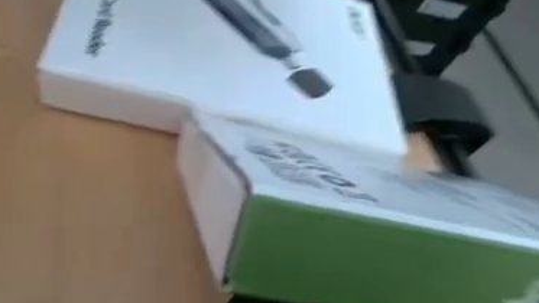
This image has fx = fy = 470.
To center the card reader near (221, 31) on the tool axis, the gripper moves 16 mm to the left and 51 mm up.
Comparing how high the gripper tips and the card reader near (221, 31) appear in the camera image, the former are lower.
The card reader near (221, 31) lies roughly 91 mm from the fingertips.
